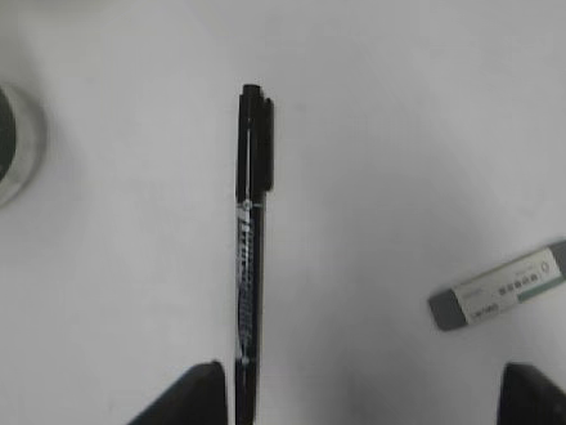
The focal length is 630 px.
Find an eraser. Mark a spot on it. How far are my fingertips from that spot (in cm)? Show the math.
Where the fingertips would meet: pixel (360, 406), depth ≈ 12.0 cm
Eraser: pixel (504, 283), depth ≈ 26.4 cm
Forward = object depth − fingertip depth = 26.4 − 12.0 = 14.4 cm
Right of the fingertips ≈ 6.3 cm
Down from the fingertips ≈ -1.3 cm
Distance = √(forward² + right² + down²) = √(14.4² + 6.3² + (-1.3)²) = 15.8 cm
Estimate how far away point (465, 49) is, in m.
0.275
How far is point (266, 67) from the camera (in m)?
0.270
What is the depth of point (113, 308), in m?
0.265
